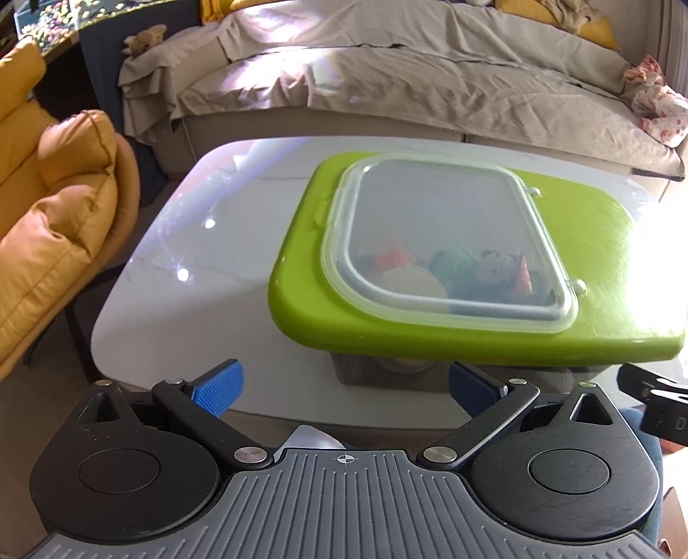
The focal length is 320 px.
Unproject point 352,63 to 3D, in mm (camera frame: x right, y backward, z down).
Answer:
(29, -929, -765)

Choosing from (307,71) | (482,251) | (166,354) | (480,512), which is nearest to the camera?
(480,512)

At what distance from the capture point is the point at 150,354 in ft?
1.124

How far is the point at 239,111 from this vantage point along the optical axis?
3.221 feet

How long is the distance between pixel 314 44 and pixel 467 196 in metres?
1.449

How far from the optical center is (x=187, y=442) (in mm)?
61

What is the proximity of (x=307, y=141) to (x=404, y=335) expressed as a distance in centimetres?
58.6

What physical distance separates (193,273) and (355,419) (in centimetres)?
29.8

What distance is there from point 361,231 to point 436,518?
0.195 meters

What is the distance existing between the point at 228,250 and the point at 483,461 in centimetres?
44.6

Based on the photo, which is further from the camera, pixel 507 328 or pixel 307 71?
pixel 307 71

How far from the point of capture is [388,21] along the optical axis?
1.106 m

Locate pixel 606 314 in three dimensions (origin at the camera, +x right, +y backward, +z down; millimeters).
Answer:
(188, -173, 22)

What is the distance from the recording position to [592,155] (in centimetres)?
85.3

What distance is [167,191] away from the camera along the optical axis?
1.285 metres

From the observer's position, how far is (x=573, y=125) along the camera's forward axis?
2.660 feet

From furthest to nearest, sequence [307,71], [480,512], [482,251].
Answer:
[307,71] → [482,251] → [480,512]

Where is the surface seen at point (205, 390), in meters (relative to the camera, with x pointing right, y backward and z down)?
(-0.048, -0.100, 0.037)

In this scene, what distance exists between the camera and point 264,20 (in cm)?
113.7

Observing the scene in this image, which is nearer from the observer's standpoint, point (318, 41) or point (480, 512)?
point (480, 512)

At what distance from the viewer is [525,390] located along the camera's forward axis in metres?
0.086

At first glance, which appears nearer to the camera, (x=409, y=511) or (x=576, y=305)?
(x=409, y=511)

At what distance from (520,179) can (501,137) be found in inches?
32.94
